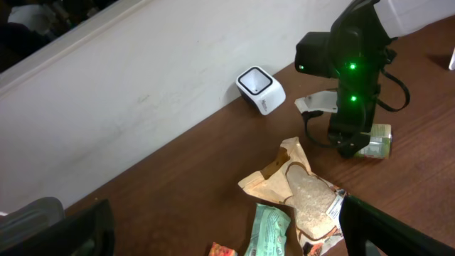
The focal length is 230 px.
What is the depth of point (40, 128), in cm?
57.7
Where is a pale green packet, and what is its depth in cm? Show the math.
Pixel: (272, 220)
Edge pixels: (253, 229), (286, 237)
Apparent span = sqrt((286 - 253)**2 + (237 - 229)**2) = 34 px
True span ~ 6.2 cm
Distance = focal length * true span / apparent span = 230 * 6.2 / 34 = 41.9 cm
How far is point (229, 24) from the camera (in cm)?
61.5
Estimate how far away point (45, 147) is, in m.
0.610
